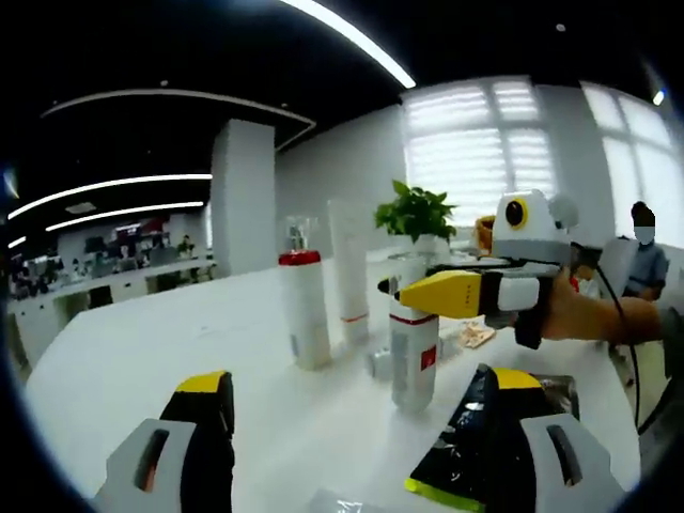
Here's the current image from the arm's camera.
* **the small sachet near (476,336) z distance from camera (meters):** 0.27
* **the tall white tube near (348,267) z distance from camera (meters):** 0.28
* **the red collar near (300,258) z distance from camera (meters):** 0.22
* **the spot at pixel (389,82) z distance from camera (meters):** 2.03
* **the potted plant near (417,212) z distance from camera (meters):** 0.90
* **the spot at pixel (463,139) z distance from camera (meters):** 1.92
